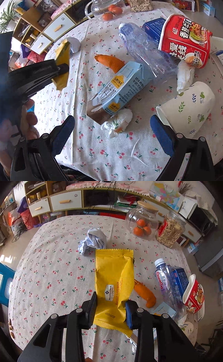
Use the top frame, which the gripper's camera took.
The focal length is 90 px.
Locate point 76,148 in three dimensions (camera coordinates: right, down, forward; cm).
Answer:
(-8.5, 14.0, 18.7)

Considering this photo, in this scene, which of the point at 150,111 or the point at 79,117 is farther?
the point at 79,117

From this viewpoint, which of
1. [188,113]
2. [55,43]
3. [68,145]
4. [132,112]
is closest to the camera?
[188,113]

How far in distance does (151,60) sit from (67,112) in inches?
9.23

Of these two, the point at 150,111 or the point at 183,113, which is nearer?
the point at 183,113

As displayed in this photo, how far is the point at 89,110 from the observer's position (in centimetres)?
14.9

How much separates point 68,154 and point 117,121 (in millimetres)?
175

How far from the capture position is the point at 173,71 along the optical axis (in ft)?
0.403

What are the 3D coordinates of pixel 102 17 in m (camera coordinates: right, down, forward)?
(-0.035, -0.280, 0.285)

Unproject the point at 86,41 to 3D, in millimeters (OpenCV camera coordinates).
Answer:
(-90, -175, 298)

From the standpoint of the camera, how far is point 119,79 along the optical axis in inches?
6.45

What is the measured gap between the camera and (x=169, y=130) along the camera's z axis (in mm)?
72

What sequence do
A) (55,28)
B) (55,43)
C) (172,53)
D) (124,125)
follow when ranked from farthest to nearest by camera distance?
(55,28) → (55,43) → (124,125) → (172,53)

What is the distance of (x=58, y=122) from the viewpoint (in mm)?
241

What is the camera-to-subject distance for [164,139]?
0.070m

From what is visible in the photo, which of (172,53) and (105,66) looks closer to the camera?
(172,53)

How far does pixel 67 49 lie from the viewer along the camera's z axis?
166mm

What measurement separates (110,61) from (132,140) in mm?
162

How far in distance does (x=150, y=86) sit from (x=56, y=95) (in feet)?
0.919

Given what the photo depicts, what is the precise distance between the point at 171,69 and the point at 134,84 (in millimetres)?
66

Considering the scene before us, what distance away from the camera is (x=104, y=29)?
286 millimetres

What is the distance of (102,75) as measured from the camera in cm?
22.4

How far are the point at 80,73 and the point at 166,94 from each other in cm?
21.7
